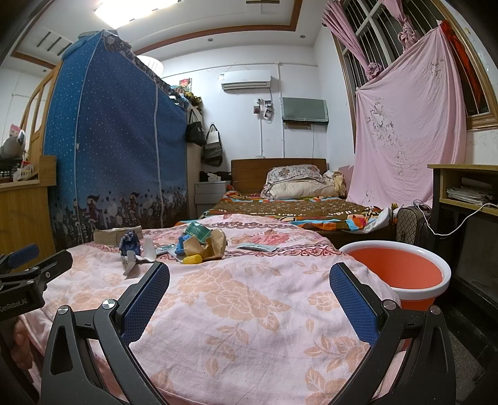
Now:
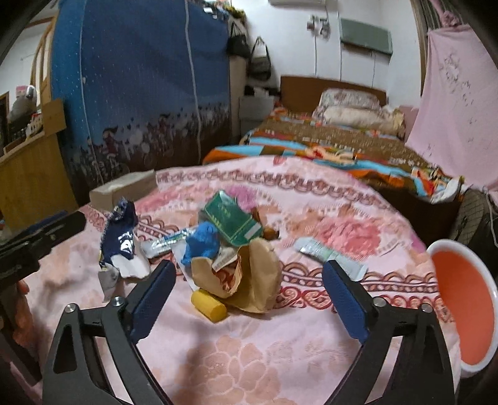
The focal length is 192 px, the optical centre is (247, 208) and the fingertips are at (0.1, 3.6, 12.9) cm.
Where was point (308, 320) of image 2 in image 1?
[243, 258]
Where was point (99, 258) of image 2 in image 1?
[120, 255]
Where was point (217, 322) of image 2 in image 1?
[198, 263]
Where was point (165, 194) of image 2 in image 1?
[153, 237]
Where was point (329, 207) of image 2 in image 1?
[258, 232]
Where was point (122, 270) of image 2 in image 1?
[138, 257]
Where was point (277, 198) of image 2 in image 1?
[225, 232]
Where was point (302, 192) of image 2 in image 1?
[241, 228]
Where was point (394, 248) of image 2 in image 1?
[299, 239]
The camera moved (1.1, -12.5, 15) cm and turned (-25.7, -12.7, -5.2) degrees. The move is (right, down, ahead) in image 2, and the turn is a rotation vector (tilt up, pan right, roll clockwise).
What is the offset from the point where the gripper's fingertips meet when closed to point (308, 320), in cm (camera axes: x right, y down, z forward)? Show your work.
In image 1: (243, 258)
Lens distortion: too large to triangulate
Depth ≈ 11.0 cm
Right of the camera ≈ 4.2 cm
Down from the camera ≈ 7.6 cm
From the fingertips = (right, down, depth) - fingertips = (4.2, 7.6, 11.0) - (0.1, 3.6, 12.9) = (4.1, 4.0, -1.9) cm
Is that point where the fingertips would close? no
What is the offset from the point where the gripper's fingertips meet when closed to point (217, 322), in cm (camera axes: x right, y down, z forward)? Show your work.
In image 1: (198, 263)
Lens distortion: significant, but it mostly cancels in the depth
Without the rotation = (198, 263) rotated by (25.7, 12.7, 5.2) degrees = (242, 172)
Parallax in y = 172 - 322 = -150 px
Pixels from centre = 172 - 208 = -36 px
Depth = (focal length * move down - pixels from centre * move ahead) / parallax = (192 * (-12.5) - (-36) * 15) / (-150) = (-2400 - (-540)) / (-150) = -1860 / (-150) = 12.4 cm
Right of the camera ≈ -2.2 cm
Down from the camera ≈ 8.5 cm
From the fingertips = (right, down, depth) - fingertips = (-2.2, 8.5, 12.4) - (0.1, 3.6, 12.9) = (-2.3, 4.9, -0.5) cm
Is that point where the fingertips would close? no
